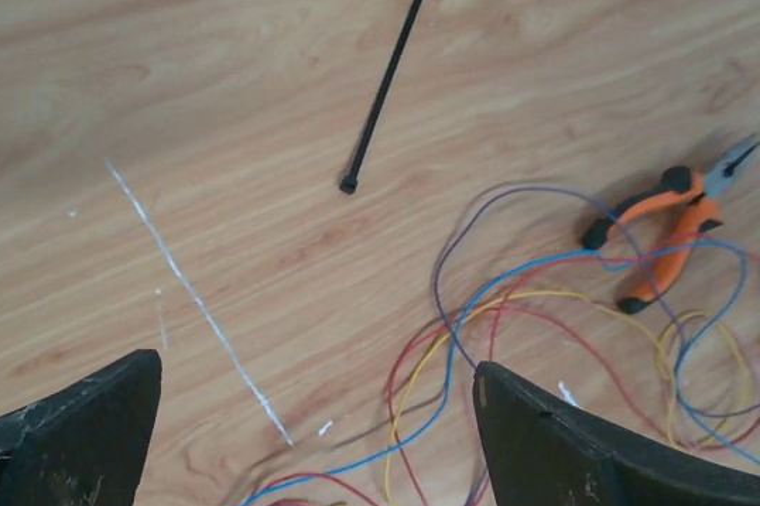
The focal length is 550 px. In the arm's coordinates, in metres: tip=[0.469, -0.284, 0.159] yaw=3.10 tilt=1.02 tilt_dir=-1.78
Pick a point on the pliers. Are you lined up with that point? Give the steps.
Pliers: pixel (685, 187)
Spot straight below the gripper: (247, 365)
Offset right in the picture ≈ 0.267 m
Offset up in the picture ≈ 0.114 m
Picture right, in the arm's axes = (cos(yaw), sin(yaw)) = (cos(3.10), sin(3.10)) = (-0.999, 0.042)
Picture up, in the arm's axes = (-sin(yaw), cos(yaw)) = (-0.042, -0.999)
Move = offset right · picture right + offset up · picture up = 0.267 · (-0.999, 0.042) + 0.114 · (-0.042, -0.999) = (-0.272, -0.103) m
Goal = tip + move = (0.469, -0.284) + (-0.272, -0.103) = (0.197, -0.387) m
Length of the move = √((-0.272)² + (-0.103)²) = 0.291 m
Lined up (within 0.02 m)? 0.291 ≥ 0.02, so no
